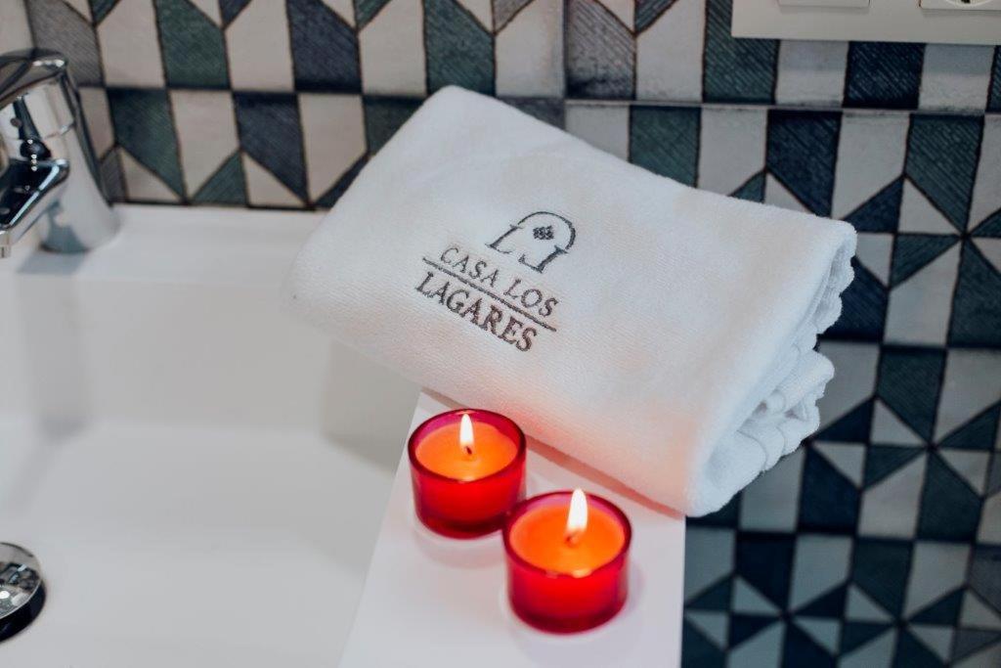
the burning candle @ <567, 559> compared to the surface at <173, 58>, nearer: the burning candle @ <567, 559>
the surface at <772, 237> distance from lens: 768 mm
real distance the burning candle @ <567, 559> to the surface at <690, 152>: 265 mm
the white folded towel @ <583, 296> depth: 768 mm
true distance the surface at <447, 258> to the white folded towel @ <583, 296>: 66 mm
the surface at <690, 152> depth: 892 mm
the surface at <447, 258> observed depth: 792 mm
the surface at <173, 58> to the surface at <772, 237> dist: 328 mm
